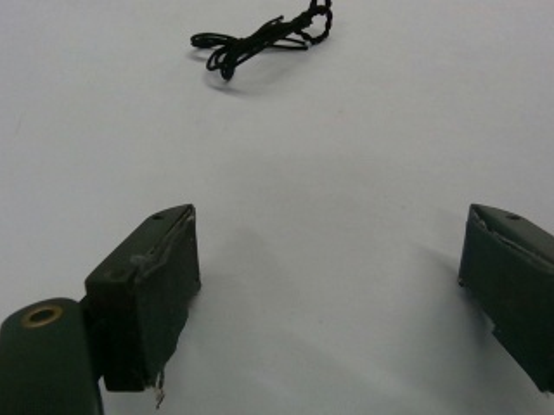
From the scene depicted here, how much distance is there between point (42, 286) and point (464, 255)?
11.7cm

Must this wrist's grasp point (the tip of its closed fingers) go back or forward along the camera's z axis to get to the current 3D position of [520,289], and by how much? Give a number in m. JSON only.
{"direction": "back", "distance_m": 0.043}

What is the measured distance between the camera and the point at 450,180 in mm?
125

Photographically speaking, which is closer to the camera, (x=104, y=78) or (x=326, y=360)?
(x=326, y=360)

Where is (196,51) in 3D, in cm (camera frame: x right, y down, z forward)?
(-3.8, -7.4, 17.9)

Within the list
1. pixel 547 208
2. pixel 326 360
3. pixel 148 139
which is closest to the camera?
pixel 326 360

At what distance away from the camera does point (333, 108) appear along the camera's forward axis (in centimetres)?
15.0

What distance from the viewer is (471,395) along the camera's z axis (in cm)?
8.8

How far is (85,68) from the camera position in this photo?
175 millimetres

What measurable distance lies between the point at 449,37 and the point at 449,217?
108 mm

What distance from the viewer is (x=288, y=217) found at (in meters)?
0.12

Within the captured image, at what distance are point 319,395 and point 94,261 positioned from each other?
75mm

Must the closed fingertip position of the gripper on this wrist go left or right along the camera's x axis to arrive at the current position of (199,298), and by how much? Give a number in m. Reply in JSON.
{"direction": "left", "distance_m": 0.036}

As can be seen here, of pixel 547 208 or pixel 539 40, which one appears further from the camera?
pixel 539 40

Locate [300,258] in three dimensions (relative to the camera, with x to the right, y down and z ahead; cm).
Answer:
(0.7, 1.5, 11.1)

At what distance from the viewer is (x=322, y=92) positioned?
156 mm

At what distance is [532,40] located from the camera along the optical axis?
17.3 centimetres

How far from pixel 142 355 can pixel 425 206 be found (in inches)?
3.64

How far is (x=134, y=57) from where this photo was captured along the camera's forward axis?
0.18m

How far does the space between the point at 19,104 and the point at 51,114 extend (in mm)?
17

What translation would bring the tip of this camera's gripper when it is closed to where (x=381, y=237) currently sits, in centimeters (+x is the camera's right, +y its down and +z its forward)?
(1.7, 0.3, 0.2)

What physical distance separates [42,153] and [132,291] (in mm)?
107

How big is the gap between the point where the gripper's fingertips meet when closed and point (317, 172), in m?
0.03

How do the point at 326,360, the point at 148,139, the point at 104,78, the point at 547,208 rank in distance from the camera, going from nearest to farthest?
the point at 326,360
the point at 547,208
the point at 148,139
the point at 104,78

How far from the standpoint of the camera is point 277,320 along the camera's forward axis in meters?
0.10

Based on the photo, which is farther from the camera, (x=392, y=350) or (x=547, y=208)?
(x=547, y=208)

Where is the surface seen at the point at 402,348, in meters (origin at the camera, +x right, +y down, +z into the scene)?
(0.033, 0.037, 0.096)
